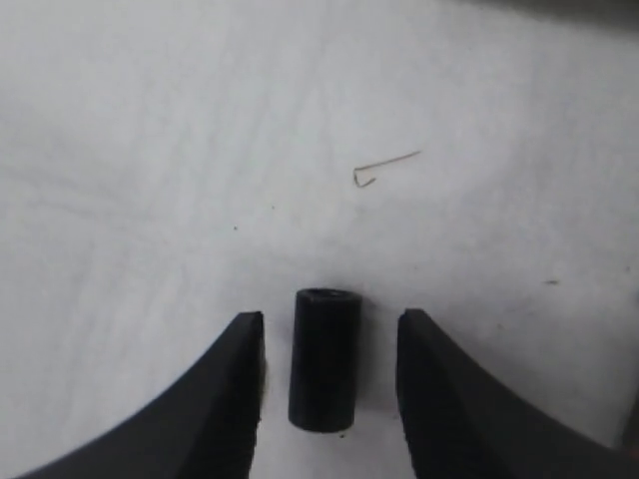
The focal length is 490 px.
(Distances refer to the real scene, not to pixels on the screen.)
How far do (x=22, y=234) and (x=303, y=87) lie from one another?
4.10 inches

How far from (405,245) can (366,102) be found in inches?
1.71

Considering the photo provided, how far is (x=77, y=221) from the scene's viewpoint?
0.159 m

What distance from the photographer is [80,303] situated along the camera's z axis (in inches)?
6.23

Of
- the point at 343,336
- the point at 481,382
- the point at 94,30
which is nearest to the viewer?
the point at 481,382

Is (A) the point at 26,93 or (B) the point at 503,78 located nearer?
(B) the point at 503,78

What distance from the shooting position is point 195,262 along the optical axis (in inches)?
5.98

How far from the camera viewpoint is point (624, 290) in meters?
0.131

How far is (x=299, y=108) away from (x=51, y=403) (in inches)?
4.86

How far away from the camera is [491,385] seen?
80 millimetres

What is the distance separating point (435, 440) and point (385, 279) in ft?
0.195

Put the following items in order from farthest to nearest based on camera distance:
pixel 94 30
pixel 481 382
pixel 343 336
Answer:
pixel 94 30 > pixel 343 336 > pixel 481 382

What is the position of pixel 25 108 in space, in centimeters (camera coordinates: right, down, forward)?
(-9.8, -3.6, 16.3)

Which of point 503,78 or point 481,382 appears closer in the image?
point 481,382

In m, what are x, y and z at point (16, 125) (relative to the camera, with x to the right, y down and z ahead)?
(-0.101, -0.031, 0.163)

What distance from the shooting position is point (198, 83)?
0.501 feet

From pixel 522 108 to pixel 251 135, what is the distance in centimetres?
7.8

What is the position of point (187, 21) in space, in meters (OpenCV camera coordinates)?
(-0.042, -0.061, 0.153)

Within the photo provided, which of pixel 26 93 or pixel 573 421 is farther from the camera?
pixel 26 93

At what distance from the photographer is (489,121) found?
13.7cm

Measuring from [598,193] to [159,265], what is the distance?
0.129 metres

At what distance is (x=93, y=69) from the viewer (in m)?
0.159

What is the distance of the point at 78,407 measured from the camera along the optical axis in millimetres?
158
